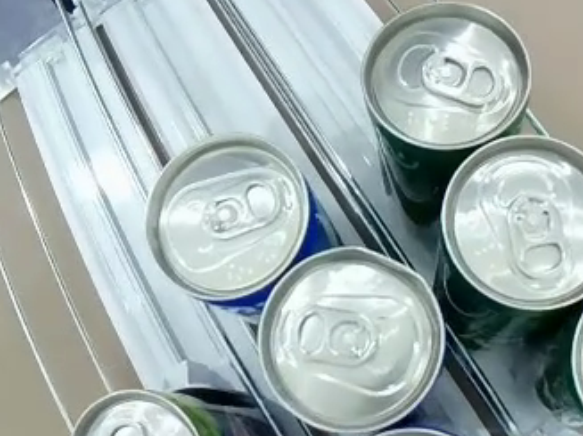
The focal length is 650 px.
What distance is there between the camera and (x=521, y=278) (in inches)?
6.57

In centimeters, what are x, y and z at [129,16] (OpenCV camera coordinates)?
(-10.6, -12.9, 39.3)

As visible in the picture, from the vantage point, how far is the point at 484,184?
0.18 meters

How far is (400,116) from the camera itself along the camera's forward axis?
18.9cm

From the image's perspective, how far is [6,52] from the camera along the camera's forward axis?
159.4cm

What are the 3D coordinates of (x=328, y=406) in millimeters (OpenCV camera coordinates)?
(9, 51, 168)

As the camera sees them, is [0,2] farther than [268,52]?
Yes

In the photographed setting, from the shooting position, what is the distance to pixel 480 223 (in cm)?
17.3

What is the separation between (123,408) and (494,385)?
0.569ft

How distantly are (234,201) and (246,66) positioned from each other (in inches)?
7.38

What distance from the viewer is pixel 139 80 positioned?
37.7 cm

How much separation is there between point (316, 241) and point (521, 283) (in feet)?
0.21

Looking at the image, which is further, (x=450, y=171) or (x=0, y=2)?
(x=0, y=2)

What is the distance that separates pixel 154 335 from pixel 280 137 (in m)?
0.12

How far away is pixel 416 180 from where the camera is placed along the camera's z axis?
218mm

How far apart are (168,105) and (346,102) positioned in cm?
10.4

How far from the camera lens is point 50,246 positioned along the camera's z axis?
36.7 cm

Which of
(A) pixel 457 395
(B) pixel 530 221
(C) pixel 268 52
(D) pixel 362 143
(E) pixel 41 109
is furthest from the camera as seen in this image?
(E) pixel 41 109

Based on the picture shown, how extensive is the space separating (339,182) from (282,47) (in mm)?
90

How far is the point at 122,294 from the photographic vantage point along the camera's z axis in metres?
0.34

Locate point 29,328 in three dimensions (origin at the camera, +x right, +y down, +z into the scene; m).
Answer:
(-0.157, 0.063, 0.357)

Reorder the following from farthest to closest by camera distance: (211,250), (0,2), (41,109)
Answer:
(0,2), (41,109), (211,250)

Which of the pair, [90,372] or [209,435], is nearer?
[209,435]
